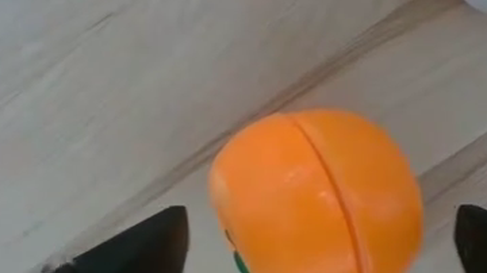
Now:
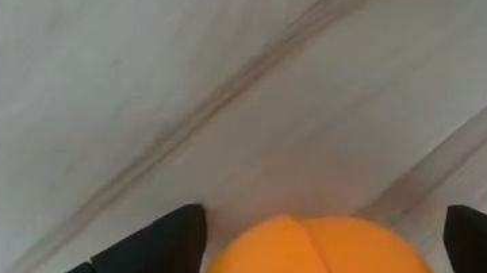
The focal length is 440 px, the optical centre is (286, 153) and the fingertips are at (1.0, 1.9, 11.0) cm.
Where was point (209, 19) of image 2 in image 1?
[294, 28]
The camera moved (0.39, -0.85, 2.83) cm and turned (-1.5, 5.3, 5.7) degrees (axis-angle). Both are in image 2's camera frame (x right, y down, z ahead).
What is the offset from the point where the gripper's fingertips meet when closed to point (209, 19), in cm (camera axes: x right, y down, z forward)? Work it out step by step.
Same point in image 1: (294, 28)
Lens distortion: small
With the camera's turn undone = (294, 28) rotated by (1.5, -5.3, -5.7) degrees = (240, 17)
Shift in x = 240 − 209 = 31 px
Pixels from centre = 240 − 286 = -46 px
Depth = (focal length × move right − pixels from centre × move ahead) / shift = (440 × 0.39 − (-46) × 2.83) / 31 = (171.6 − (-130.18)) / 31 = 301.78 / 31 = 9.7 cm
Right of the camera = (x − centre x) × depth / focal length = (209 − 286) × 9.7 / 440 = -1.7 cm
Down from the camera = (y − centre y) × depth / focal length = (19 − 153) × 9.7 / 440 = -3.0 cm
From the fingertips = (right, down, depth) − fingertips = (-1.7, -3.0, 9.7) − (1.0, 1.9, 11.0) = (-2.7, -4.9, -1.3) cm
Between the fingers? no
